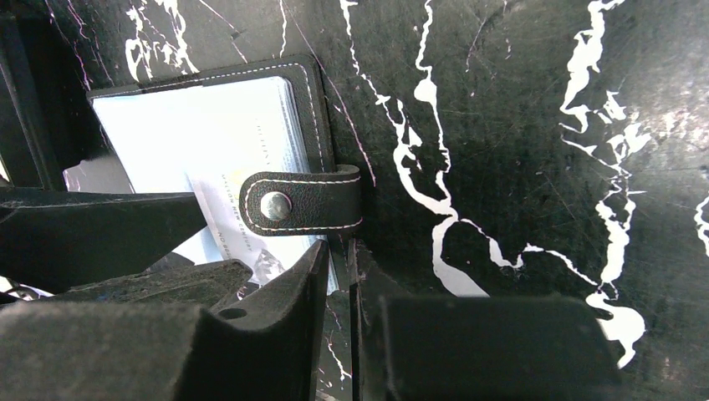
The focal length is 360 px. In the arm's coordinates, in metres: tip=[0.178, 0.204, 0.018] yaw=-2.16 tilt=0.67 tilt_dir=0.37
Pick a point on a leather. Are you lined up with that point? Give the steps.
Leather: at (323, 192)
Spot straight below the gripper: (336, 247)
Error right in the picture: about 0.008 m (measured parallel to the ground, though from here the point appears left of the landing spot)
Error up in the picture: about 0.034 m
Picture right, in the arm's axes = (cos(yaw), sin(yaw)) = (cos(-2.16), sin(-2.16)) = (-0.556, -0.831)
Picture up, in the arm's axes = (-sin(yaw), cos(yaw)) = (0.831, -0.556)
Move = error right * picture right + error up * picture up = 0.008 * (-0.556, -0.831) + 0.034 * (0.831, -0.556) = (0.024, -0.026) m
Goal = tip + move = (0.178, 0.204) + (0.024, -0.026) = (0.202, 0.178) m
Length of the move = sqrt(0.024^2 + (-0.026)^2) = 0.035 m
Lined up (within 0.02 m)? 0.035 >= 0.02, so no
